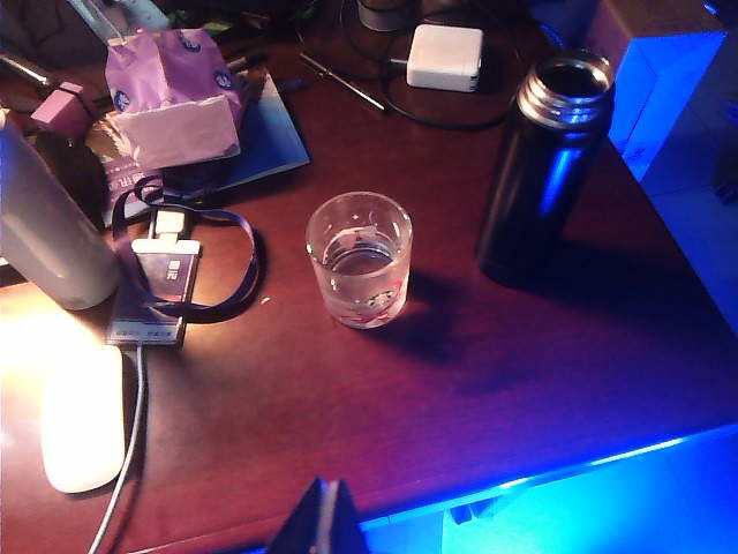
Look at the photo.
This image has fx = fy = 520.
Query: Would the white mouse be cut away before the middle if you cropped the photo bit by bit from its right side?
Result: no
Query: If the photo were mistakenly rotated 180 degrees and then flipped left-to-right, which side of centre would the white mouse be on, right or left?
Result: left
